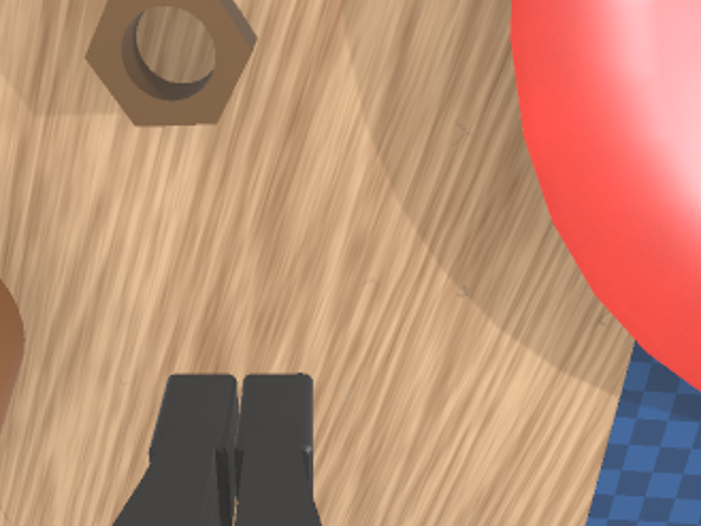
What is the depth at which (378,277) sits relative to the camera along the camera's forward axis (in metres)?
0.227

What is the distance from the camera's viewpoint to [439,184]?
0.710 ft

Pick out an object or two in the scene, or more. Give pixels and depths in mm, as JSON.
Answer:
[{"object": "nut", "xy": [137, 77], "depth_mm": 190}]

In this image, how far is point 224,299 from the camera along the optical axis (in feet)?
0.748

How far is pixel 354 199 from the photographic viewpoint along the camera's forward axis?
8.55 inches

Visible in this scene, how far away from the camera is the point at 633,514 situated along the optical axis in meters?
0.264

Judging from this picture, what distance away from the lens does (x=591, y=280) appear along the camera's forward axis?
20.4 cm

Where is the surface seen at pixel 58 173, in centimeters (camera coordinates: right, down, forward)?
(-7.4, -2.3, 21.1)

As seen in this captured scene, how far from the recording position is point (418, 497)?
0.259 meters

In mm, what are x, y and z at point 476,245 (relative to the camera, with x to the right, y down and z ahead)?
(33, -5, 224)

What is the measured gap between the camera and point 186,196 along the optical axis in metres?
0.215
